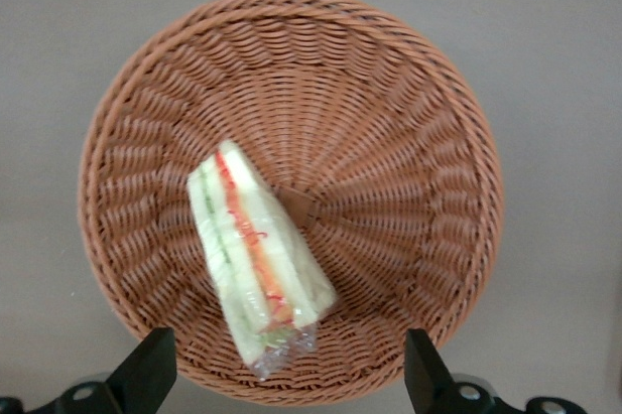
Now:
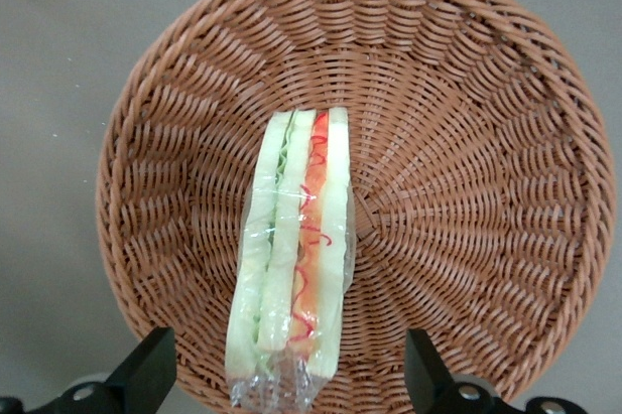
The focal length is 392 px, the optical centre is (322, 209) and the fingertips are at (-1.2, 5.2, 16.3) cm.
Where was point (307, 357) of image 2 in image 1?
[291, 319]
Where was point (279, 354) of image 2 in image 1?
[269, 329]
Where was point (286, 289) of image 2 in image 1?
[254, 285]
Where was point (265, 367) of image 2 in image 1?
[268, 343]
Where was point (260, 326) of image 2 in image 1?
[248, 320]
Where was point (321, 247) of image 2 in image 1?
[260, 242]
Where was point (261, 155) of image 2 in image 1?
[194, 209]
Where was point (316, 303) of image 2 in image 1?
[274, 280]
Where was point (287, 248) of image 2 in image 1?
[240, 258]
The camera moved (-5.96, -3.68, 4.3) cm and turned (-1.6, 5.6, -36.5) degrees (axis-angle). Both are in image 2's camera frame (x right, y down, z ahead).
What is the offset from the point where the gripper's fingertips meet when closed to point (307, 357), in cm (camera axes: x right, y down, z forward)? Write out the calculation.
Same point in image 1: (291, 319)
Lens distortion: small
With the camera's turn undone = (291, 319) rotated by (1.6, -5.6, 36.5) degrees = (198, 258)
Parallax in x = 198 − 307 = -109 px
Pixels from centre = 198 − 322 = -124 px
Depth = (focal length × move right − pixels from centre × move ahead) / parallax = (392 × (-5.96) − (-124) × 4.3) / (-109) = (-2336.32 − (-533.2)) / (-109) = -1803.12 / (-109) = 16.5 cm
Right of the camera = (x − centre x) × depth / focal length = (307 − 322) × 16.5 / 392 = -0.6 cm
Down from the camera = (y − centre y) × depth / focal length = (357 − 209) × 16.5 / 392 = 6.2 cm
Offset = (right, down, depth) − fingertips = (-0.6, 6.2, 16.5) − (-1.2, 5.2, 16.3) = (0.6, 1.0, 0.2) cm
Is that point where the fingertips would close? maybe
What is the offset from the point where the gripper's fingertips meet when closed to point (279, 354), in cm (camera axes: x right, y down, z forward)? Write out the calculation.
Same point in image 1: (269, 329)
Lens distortion: small
With the camera's turn undone = (269, 329) rotated by (1.6, -5.6, 36.5) degrees = (173, 253)
Parallax in x = 173 − 279 = -106 px
Pixels from centre = 173 − 322 = -149 px
Depth = (focal length × move right − pixels from centre × move ahead) / parallax = (392 × (-5.96) − (-149) × 4.3) / (-106) = (-2336.32 − (-640.7)) / (-106) = -1695.62 / (-106) = 16.0 cm
Right of the camera = (x − centre x) × depth / focal length = (279 − 322) × 16.0 / 392 = -1.8 cm
Down from the camera = (y − centre y) × depth / focal length = (354 − 209) × 16.0 / 392 = 5.9 cm
Offset = (right, down, depth) − fingertips = (-1.8, 5.9, 16.0) − (-1.2, 5.2, 16.3) = (-0.6, 0.7, -0.3) cm
Is that point where the fingertips would close? yes
